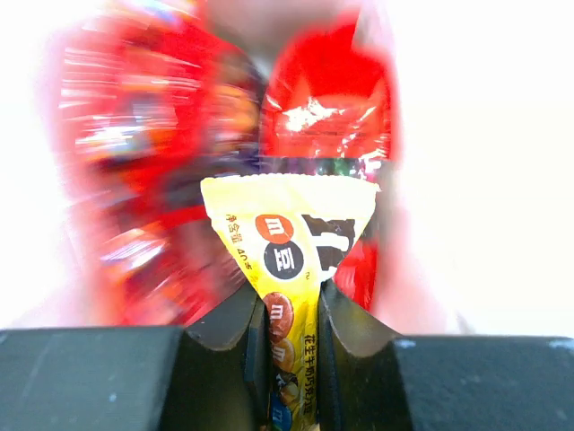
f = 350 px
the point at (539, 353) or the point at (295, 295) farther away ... The point at (295, 295).
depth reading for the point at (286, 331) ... 0.10 m.
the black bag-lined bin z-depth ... Not in the image.
